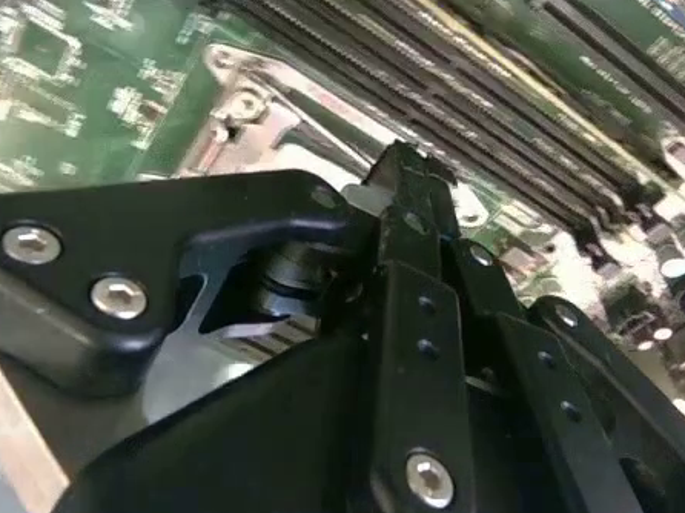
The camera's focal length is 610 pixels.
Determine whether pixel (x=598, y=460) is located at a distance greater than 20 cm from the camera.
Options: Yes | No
No
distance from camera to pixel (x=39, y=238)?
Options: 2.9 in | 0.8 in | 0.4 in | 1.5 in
2.9 in
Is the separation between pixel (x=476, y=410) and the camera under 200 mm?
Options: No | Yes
Yes
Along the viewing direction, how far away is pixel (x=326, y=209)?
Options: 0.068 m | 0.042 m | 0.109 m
0.109 m
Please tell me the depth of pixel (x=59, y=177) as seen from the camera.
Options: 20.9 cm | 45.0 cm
20.9 cm
